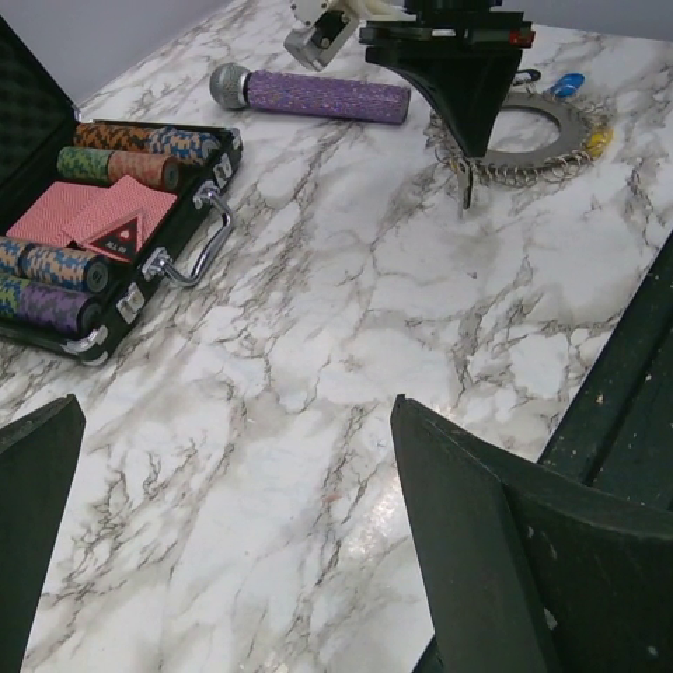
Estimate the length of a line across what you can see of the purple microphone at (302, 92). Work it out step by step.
Real size ~ 23.5 cm
Edges: (209, 84), (409, 103)
Size in pixels = sqrt((409 - 209)**2 + (103 - 84)**2) = 201 px
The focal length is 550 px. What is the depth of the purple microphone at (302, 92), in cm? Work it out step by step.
Distance = focal length * real size / size in pixels = 550 * 23.5 / 201 = 64.3 cm
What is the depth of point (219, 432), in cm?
40.3
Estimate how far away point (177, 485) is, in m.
0.383
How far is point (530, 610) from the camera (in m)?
0.075
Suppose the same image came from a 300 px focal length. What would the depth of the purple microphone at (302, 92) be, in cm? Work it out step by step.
Distance = focal length * real size / size in pixels = 300 * 23.5 / 201 = 35.1 cm
